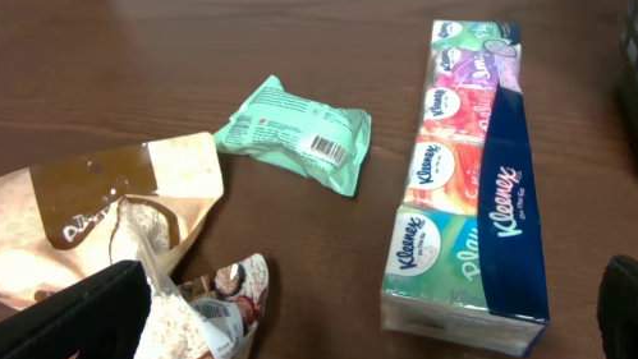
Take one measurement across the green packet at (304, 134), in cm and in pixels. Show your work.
True span ~ 10.8 cm
Edge pixels: (237, 110), (364, 156)
Span in the image = sqrt((364 - 237)**2 + (156 - 110)**2) = 135 px
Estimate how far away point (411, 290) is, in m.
0.189
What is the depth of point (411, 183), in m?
0.230
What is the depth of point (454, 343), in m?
0.217
